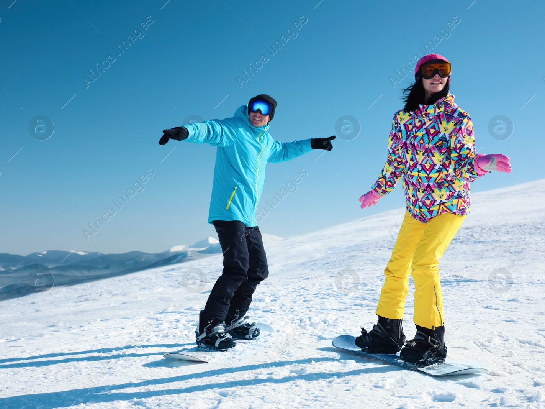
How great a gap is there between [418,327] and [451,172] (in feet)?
3.61

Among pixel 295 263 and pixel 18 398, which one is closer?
pixel 18 398

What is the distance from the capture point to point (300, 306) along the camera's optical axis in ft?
15.4

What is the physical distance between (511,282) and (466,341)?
331cm

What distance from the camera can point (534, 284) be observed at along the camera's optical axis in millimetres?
5398

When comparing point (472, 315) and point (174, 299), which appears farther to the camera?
point (174, 299)

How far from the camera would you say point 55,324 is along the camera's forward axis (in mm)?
4707

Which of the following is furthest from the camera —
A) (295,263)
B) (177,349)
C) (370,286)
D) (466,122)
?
(295,263)

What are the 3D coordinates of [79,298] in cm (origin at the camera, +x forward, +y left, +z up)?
(759, 410, -200)

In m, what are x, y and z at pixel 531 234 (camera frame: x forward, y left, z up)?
(9.85, -7.12, -0.81)

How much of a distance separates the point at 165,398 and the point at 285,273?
6.89m

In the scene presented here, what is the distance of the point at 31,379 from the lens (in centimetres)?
241

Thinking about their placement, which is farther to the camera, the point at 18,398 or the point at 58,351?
the point at 58,351

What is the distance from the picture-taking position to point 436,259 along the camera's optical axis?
8.05 feet

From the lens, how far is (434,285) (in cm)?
243

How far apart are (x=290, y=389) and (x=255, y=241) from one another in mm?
1441

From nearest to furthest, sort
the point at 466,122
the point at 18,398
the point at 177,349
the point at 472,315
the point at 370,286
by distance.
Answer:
the point at 18,398 → the point at 466,122 → the point at 177,349 → the point at 472,315 → the point at 370,286

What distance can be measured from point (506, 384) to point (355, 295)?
3.26 m

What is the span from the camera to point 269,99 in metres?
3.44

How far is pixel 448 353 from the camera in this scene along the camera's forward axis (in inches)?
106

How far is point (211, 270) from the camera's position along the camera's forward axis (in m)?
9.81

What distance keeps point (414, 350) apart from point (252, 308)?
2.71m

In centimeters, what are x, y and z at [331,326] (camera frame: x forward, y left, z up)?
(357, -59, -122)
